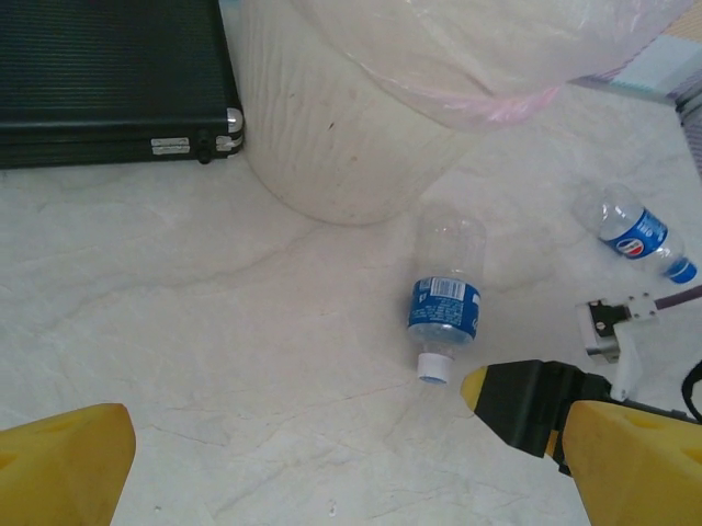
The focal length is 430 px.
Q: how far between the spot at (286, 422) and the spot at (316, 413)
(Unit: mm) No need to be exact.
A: 27
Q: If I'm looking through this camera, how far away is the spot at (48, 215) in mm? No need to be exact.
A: 373
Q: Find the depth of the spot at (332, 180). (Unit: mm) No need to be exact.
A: 364
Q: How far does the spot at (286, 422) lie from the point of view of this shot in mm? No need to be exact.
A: 368
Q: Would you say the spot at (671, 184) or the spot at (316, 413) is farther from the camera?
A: spot at (671, 184)
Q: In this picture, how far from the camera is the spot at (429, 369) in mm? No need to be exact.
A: 378
